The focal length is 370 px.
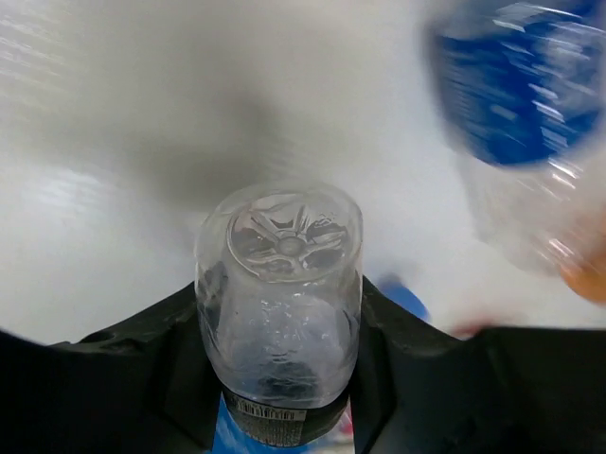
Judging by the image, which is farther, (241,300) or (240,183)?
(240,183)

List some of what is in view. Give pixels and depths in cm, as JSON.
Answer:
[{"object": "black label", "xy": [282, 423], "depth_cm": 9.6}]

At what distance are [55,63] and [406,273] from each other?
0.787 feet

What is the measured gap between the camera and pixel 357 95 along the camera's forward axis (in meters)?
0.191

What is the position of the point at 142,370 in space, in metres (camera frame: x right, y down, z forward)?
(-0.028, 0.024, 0.063)

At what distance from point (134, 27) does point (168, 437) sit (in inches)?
5.56

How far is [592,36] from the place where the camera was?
15.0 cm

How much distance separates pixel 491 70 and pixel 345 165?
83 millimetres

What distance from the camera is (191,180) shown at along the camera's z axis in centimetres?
17.8

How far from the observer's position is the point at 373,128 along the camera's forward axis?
204 millimetres

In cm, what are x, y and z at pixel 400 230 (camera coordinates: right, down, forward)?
(6.6, 0.0, 25.2)

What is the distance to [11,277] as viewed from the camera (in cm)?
16.7

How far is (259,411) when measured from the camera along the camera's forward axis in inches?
3.72

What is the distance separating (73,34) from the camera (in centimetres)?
13.5

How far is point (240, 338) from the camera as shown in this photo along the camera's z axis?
9.3cm

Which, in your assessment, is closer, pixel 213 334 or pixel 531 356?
pixel 531 356

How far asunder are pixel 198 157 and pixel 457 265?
0.223 metres

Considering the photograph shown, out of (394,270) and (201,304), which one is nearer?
(201,304)
